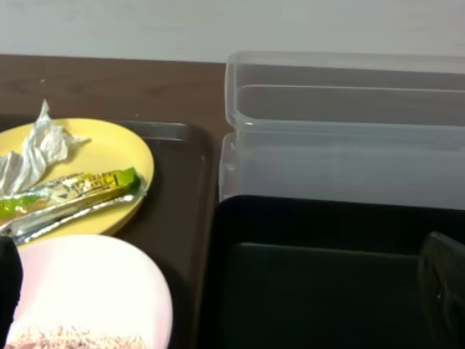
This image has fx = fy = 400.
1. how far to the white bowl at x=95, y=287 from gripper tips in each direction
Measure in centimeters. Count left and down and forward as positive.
+7.4, +12.7, +11.4
